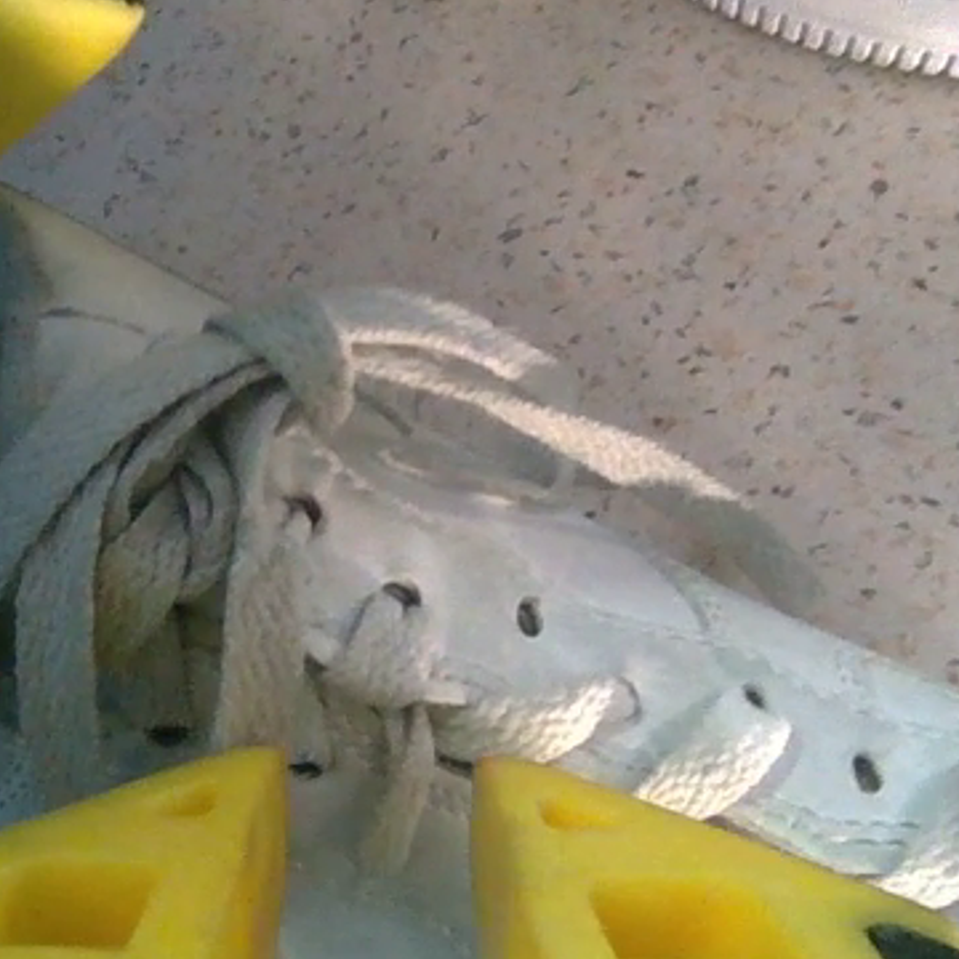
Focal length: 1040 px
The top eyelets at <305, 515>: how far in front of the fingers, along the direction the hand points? 1.2 cm
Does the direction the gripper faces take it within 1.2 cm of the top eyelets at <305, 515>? no
